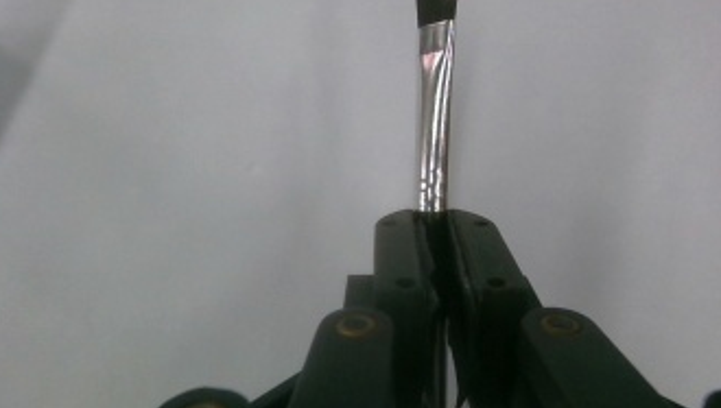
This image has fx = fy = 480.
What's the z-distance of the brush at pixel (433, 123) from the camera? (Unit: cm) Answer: 12.2 cm.
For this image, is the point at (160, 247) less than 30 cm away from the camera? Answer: Yes.
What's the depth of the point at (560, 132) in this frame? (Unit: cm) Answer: 15.4 cm.
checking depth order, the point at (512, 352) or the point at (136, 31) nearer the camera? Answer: The point at (512, 352).
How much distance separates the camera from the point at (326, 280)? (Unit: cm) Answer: 14.0 cm.
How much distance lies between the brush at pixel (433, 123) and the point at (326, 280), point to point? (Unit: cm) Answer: 5.5 cm.
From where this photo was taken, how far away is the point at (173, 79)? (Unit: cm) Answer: 15.4 cm.
